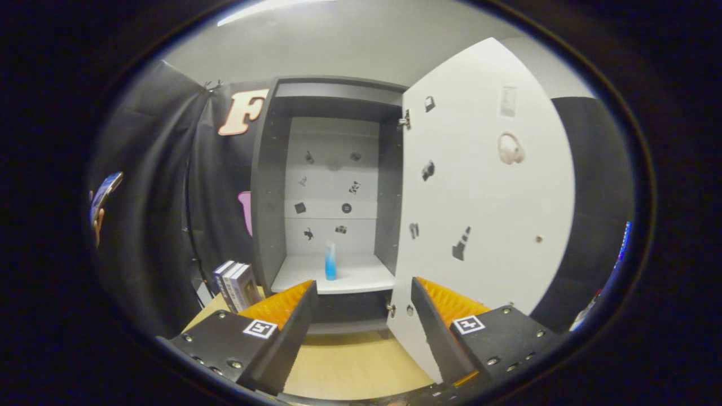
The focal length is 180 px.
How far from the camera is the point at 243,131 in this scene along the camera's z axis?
67.2 cm

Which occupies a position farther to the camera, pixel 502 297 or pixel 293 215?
pixel 293 215

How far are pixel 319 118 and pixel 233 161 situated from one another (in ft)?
1.524

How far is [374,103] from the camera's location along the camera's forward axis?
44.9 cm

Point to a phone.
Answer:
(102, 197)

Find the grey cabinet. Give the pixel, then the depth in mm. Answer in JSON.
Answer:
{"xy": [271, 186], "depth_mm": 461}

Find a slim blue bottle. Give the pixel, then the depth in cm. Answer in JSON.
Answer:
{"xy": [330, 260], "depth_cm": 49.9}

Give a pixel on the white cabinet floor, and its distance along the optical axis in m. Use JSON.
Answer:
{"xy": [361, 276], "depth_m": 0.539}

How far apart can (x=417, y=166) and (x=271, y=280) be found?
498 millimetres

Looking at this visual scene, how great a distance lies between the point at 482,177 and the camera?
22.2 cm

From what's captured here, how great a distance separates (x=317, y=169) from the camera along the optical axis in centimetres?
67.5

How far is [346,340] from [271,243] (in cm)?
49.3

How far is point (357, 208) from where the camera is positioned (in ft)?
2.368

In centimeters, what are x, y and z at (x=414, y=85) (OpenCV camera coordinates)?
(13.0, -37.7, 36.9)

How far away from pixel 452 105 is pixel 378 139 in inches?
19.32

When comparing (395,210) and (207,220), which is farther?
(207,220)

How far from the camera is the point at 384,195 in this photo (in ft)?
2.061

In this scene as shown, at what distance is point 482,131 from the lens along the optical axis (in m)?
0.209

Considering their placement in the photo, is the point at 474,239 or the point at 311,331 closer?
the point at 474,239

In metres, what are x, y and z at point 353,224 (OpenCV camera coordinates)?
(-0.047, 0.061, 0.720)

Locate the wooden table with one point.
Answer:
(350, 366)

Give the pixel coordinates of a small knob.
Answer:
[539, 239]

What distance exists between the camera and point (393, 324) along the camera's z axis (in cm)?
45.1
